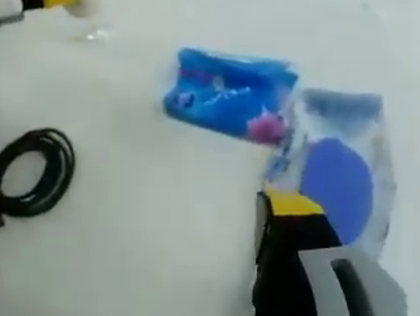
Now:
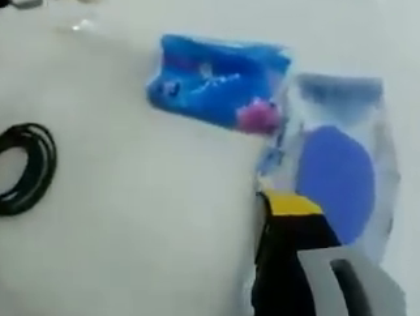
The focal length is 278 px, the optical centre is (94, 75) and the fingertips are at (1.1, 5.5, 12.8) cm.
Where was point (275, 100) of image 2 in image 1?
[282, 113]
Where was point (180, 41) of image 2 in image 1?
[196, 55]
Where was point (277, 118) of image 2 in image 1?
[283, 130]
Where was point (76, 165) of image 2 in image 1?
[94, 170]
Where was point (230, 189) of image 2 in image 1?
[239, 197]
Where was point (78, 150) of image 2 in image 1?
[96, 156]
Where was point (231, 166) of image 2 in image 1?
[241, 174]
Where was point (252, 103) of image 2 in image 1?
[261, 116]
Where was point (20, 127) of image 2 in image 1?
[38, 132]
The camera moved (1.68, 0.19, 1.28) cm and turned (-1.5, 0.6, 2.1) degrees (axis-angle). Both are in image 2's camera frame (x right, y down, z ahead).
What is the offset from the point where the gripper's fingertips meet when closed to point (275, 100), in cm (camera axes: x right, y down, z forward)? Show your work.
Match in image 1: (282, 113)
Lens distortion: too large to triangulate
Depth by eye ≈ 19.6 cm
Right of the camera ≈ 15.1 cm
Down from the camera ≈ 2.1 cm
From the fingertips = (right, down, depth) - fingertips = (15.1, 2.1, 19.6) - (1.1, 5.5, 12.8) = (14.0, -3.4, 6.8) cm
Between the fingers? no
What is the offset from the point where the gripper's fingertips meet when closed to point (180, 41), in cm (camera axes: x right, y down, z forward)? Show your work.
Match in image 1: (196, 55)
Lens distortion: too large to triangulate
Depth by eye ≈ 26.1 cm
Right of the camera ≈ 8.5 cm
Down from the camera ≈ -3.4 cm
From the fingertips = (right, down, depth) - fingertips = (8.5, -3.4, 26.1) - (1.1, 5.5, 12.8) = (7.4, -8.9, 13.3) cm
Between the fingers? no
